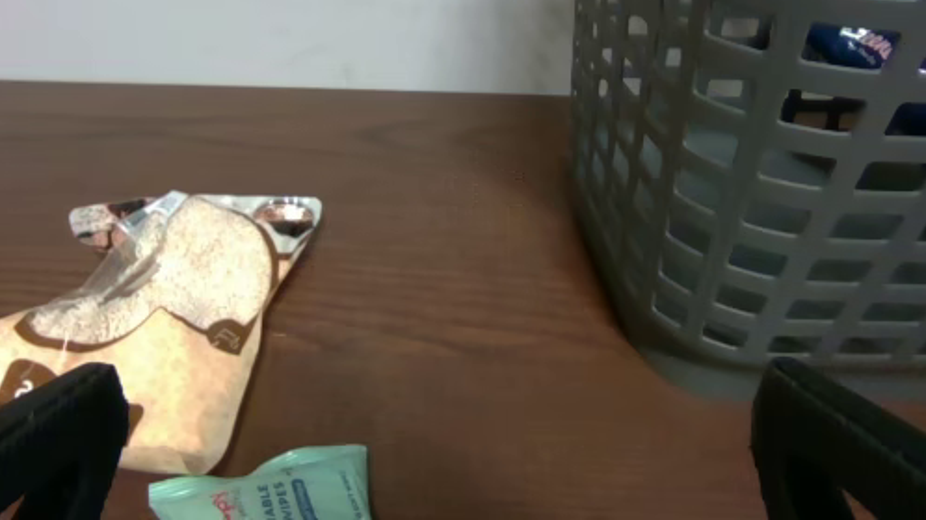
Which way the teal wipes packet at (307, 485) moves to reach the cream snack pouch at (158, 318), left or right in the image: left.
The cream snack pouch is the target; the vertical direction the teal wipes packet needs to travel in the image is up.
